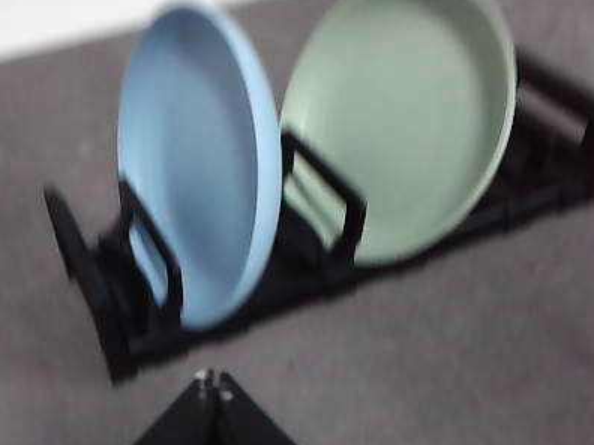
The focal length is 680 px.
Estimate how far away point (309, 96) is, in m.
0.521
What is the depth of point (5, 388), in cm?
43.4
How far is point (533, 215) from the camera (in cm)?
49.6
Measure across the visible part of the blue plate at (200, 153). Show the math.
Actual span ≈ 18.7 cm
Edges: (187, 3), (212, 324)
Span in the image = √((212 - 187)² + (324 - 3)²) = 322 px
